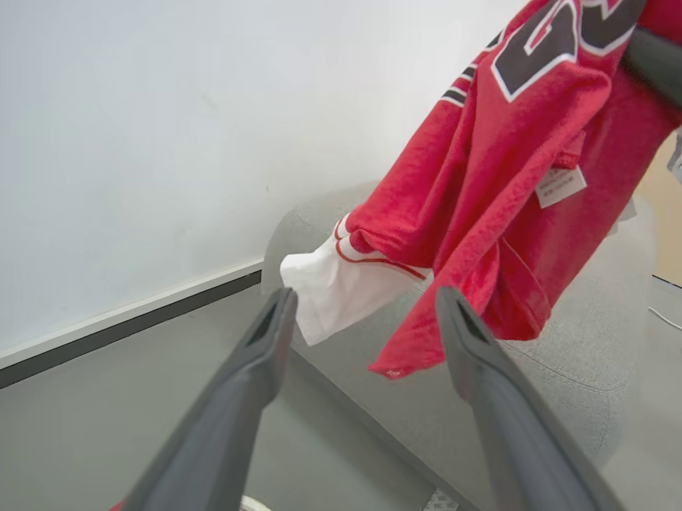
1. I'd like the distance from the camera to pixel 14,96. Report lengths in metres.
It's 0.44 metres away.
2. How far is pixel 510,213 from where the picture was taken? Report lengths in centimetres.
15 centimetres or so.
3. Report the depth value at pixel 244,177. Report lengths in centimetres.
It's about 75 centimetres away.
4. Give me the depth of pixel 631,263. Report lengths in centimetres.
That's 55 centimetres.
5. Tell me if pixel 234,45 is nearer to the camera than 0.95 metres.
yep
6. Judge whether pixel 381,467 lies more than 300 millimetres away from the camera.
yep
